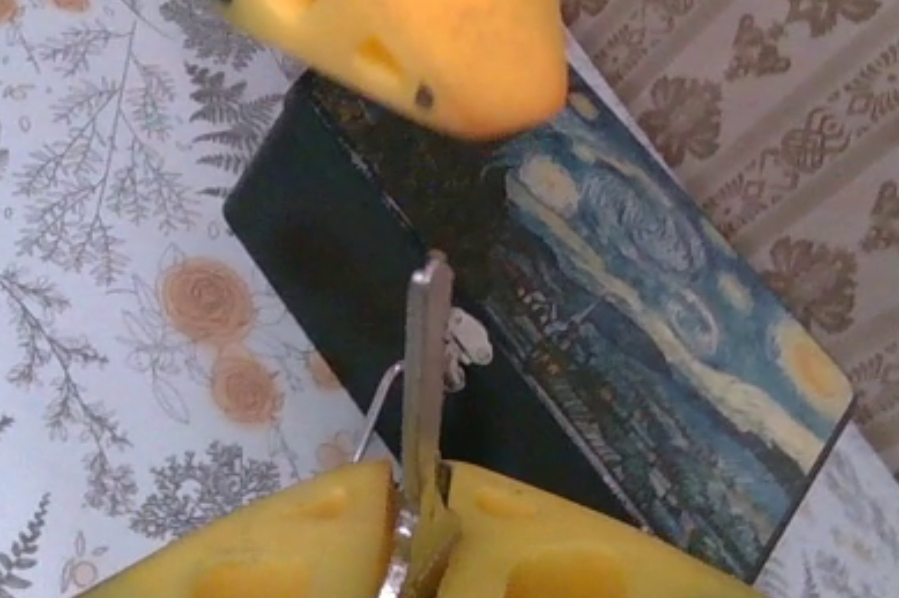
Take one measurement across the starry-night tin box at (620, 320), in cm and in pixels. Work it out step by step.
True size ≈ 26.4 cm
Edges: (278, 121), (831, 443)
Size in pixels = √((831 - 278)² + (443 - 121)²) = 640 px
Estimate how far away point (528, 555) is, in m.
0.071
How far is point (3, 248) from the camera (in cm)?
33.7
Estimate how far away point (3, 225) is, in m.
0.343
